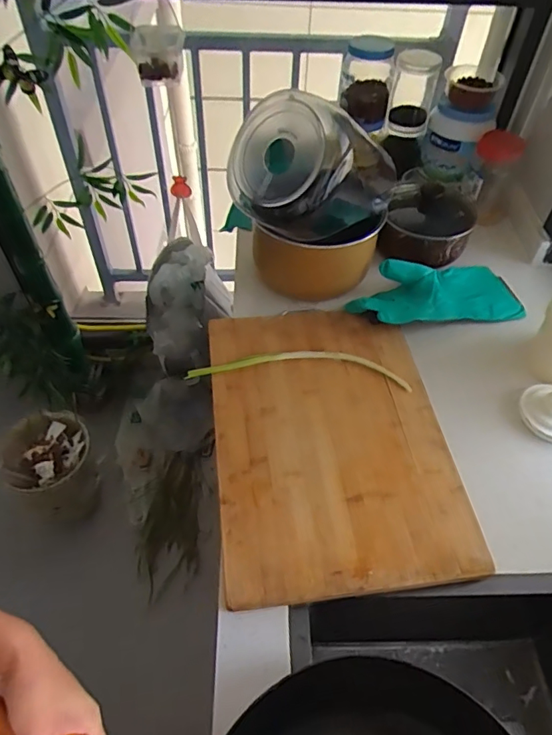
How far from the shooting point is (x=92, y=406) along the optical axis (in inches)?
62.47

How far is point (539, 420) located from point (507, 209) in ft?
1.692

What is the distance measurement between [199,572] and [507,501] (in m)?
0.862

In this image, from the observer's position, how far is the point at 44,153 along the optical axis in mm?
1090

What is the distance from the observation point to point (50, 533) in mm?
1405

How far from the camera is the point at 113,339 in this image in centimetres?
150.6

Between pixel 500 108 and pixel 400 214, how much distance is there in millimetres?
324

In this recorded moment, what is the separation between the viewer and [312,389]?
0.731 meters

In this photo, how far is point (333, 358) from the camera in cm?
76.1

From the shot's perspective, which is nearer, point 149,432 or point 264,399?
point 264,399

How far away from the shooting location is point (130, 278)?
5.334 feet

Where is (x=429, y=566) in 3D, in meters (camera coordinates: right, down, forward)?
(0.178, 0.231, 0.578)

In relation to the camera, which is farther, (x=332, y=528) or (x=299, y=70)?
(x=299, y=70)

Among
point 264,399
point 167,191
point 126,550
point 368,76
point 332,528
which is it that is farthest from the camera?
point 126,550

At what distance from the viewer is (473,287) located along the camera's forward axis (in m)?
0.871

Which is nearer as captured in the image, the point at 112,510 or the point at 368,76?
the point at 368,76

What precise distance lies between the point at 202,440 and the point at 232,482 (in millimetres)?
879

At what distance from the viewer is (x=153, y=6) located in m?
0.920

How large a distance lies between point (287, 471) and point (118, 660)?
0.895 meters

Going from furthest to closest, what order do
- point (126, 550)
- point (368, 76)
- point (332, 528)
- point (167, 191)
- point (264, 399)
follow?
point (126, 550) > point (167, 191) > point (368, 76) > point (264, 399) > point (332, 528)

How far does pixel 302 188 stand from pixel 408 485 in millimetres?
420

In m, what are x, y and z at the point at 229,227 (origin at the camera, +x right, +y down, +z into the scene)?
(-0.094, -0.279, 0.994)

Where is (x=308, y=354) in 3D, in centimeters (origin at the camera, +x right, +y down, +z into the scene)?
(4.9, -2.0, 76.3)
